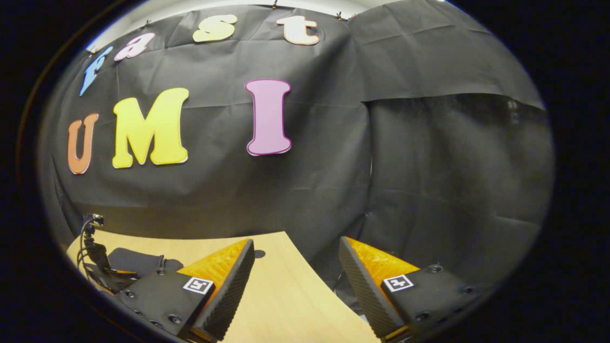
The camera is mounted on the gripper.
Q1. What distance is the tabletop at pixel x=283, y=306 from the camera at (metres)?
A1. 0.289

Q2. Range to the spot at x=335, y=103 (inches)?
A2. 29.9

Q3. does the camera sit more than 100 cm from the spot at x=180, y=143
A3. no

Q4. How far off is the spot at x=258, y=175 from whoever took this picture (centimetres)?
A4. 66.3

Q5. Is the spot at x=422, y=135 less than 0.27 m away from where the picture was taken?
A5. no

